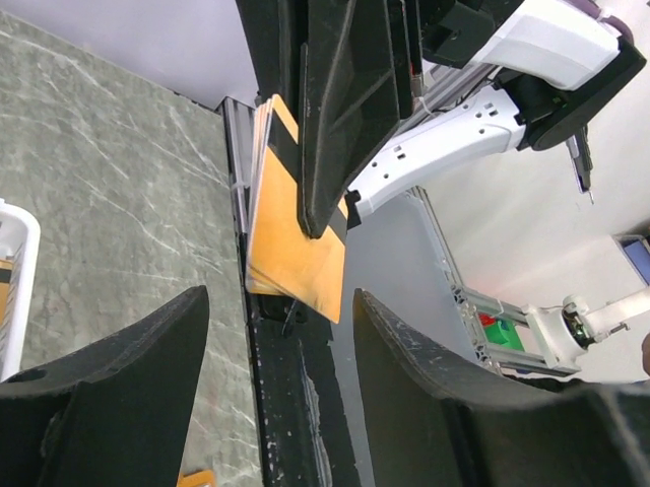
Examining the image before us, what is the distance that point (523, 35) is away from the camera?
33.4 cm

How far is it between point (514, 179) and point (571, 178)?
0.844 feet

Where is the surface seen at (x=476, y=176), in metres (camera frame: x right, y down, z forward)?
(0.459, -0.205, 1.362)

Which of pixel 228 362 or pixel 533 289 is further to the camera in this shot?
pixel 533 289

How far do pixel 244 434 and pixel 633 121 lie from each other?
1448mm

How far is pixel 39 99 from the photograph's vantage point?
45.2 cm

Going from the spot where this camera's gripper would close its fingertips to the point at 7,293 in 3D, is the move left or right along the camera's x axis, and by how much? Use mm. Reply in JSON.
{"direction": "left", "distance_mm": 230}

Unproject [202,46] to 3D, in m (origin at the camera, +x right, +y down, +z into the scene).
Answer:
(-0.177, -0.285, 0.622)

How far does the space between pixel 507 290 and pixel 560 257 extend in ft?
1.047

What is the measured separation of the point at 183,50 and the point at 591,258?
2241mm

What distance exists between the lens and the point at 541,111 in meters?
0.453

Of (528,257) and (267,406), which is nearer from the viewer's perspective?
(267,406)

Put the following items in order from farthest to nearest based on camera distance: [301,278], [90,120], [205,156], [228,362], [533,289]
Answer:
[533,289]
[205,156]
[90,120]
[228,362]
[301,278]

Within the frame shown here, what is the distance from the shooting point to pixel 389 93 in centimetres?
18.1

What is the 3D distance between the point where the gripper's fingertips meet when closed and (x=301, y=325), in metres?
0.404

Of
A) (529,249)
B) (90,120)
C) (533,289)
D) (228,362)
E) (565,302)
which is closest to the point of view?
(228,362)

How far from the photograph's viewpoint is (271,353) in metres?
0.489

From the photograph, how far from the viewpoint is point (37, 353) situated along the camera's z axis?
32.7cm

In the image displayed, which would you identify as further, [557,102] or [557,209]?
[557,209]

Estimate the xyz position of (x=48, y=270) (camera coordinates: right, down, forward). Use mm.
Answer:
(-242, 24, 367)

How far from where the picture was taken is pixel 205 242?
513 mm

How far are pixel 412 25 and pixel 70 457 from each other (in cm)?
18.3

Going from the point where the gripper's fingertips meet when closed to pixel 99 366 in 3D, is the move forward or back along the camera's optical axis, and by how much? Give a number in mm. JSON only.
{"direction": "back", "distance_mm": 71}

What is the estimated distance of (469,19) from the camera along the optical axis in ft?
0.863

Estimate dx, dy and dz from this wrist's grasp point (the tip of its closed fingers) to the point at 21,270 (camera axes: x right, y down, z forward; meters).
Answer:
(-0.213, 0.002, 0.165)

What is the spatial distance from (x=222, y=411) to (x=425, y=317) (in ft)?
1.474

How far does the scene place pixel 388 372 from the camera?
9.3 cm
